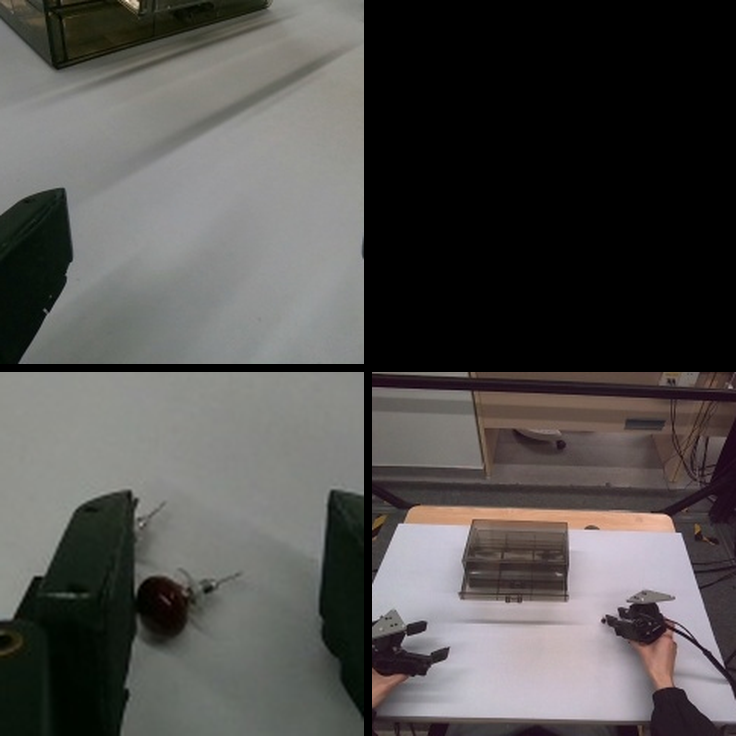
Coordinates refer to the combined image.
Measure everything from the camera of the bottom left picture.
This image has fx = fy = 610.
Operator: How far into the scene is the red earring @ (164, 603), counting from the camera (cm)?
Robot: 11.2
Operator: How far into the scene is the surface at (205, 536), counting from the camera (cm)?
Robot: 12.4
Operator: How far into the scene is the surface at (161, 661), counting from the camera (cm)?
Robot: 11.4
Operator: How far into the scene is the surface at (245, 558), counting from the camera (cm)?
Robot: 12.1
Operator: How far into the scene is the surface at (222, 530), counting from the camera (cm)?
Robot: 12.4
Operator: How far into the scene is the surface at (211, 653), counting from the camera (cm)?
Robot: 11.4
